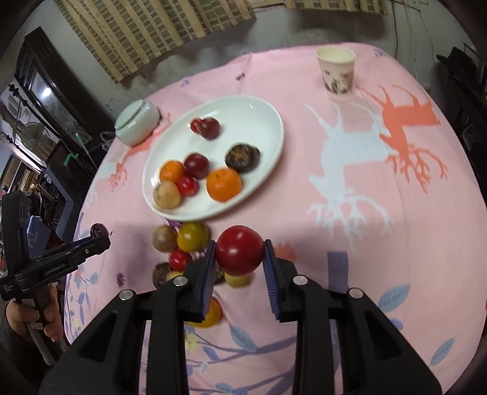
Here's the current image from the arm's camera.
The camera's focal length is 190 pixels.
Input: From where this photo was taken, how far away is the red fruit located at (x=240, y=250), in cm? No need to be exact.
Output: Around 11 cm
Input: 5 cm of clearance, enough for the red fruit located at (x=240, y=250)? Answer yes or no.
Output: Yes
